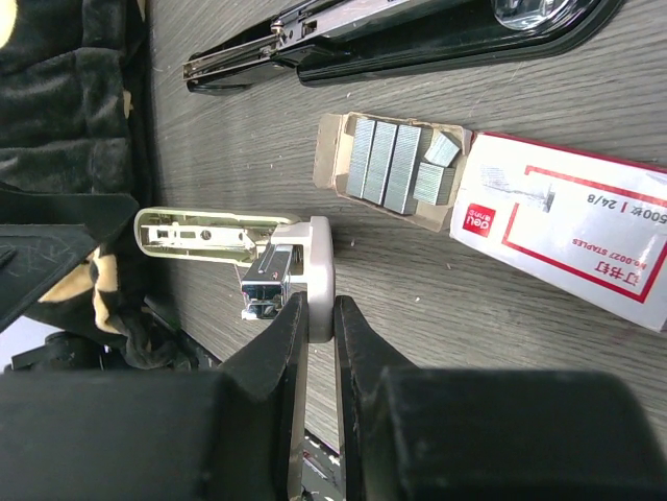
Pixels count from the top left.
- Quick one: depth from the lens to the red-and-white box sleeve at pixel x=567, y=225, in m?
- About 0.119 meters
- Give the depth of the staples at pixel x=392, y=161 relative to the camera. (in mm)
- About 179 millimeters
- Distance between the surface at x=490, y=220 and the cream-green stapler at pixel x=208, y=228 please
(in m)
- About 0.146 meters
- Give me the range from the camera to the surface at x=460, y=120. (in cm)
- About 15.8 centimeters
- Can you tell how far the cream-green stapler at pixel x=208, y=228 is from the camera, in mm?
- About 222 millimeters
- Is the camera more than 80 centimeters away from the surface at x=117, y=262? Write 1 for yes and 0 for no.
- 0
